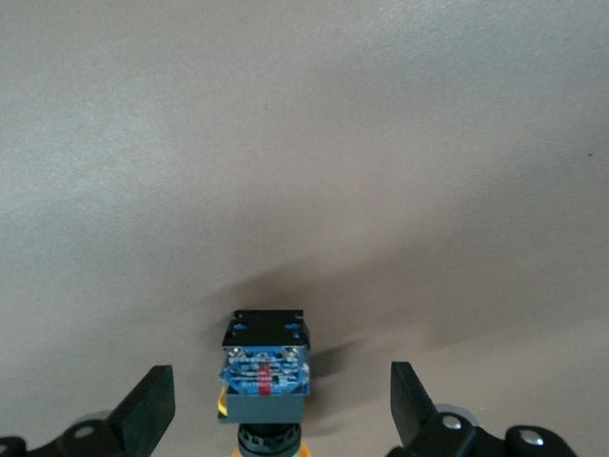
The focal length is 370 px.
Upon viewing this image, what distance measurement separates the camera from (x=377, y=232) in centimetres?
15.9

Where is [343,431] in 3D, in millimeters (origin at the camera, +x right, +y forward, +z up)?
(19, 191, -104)

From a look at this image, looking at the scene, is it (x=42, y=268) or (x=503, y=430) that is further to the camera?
(x=503, y=430)

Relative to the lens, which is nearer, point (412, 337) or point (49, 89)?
point (49, 89)

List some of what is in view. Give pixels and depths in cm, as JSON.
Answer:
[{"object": "yellow-capped button", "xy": [265, 373], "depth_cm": 15.2}]

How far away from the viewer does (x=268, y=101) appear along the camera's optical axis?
0.468ft

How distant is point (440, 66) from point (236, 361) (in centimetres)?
14.2

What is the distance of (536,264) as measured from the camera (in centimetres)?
16.4

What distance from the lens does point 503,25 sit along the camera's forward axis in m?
0.136

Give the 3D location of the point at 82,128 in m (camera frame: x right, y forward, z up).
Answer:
(-0.089, 0.144, 0.041)

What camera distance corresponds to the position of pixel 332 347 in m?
0.176

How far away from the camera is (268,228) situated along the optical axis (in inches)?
6.21

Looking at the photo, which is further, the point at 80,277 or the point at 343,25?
the point at 80,277

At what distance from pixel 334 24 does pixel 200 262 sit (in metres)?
0.110

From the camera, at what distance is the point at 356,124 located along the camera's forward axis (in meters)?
0.146

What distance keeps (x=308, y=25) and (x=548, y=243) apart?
0.446 ft

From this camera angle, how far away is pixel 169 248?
160 mm

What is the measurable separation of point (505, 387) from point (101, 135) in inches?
8.61
